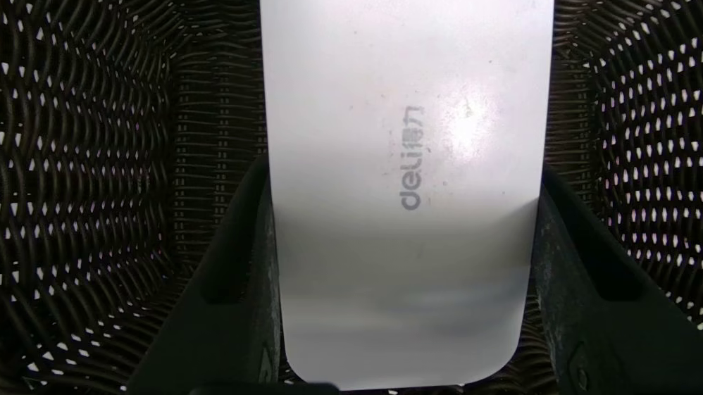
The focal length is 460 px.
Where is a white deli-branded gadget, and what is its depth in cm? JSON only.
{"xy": [406, 6], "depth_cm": 10.0}
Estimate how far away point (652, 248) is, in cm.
21.5
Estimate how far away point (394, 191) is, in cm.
10.9
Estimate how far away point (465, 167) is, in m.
0.108
